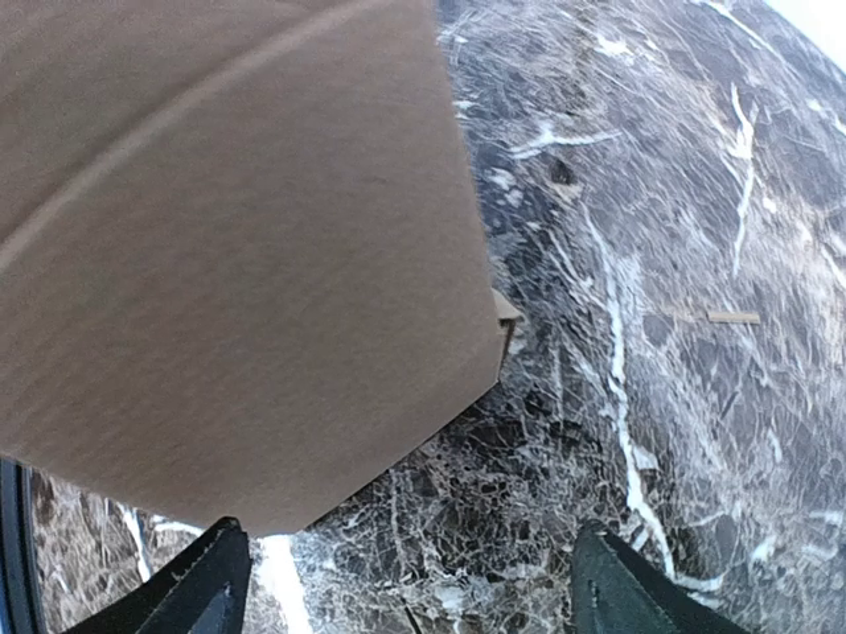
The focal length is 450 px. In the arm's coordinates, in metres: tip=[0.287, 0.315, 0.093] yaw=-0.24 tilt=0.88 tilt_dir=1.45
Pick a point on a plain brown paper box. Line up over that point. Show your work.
Plain brown paper box: pixel (247, 311)
Where the gripper would land: (443, 532)
Offset right in the image ≈ -0.016 m
Offset up in the image ≈ 0.036 m
Image right, in the arm's axes = (cos(yaw), sin(yaw)) = (cos(-0.24), sin(-0.24)) = (0.971, -0.238)
Image up, in the arm's axes = (-sin(yaw), cos(yaw)) = (0.238, 0.971)
Move = offset right × image right + offset up × image up = -0.016 × (0.971, -0.238) + 0.036 × (0.238, 0.971) = (-0.007, 0.039) m
Goal = tip + move = (0.287, 0.315) + (-0.007, 0.039) = (0.280, 0.354) m
Distance to move = √((-0.007)² + 0.039²) = 0.040 m
Lined up already (within 0.02 m)? 0.040 ≥ 0.02, so no
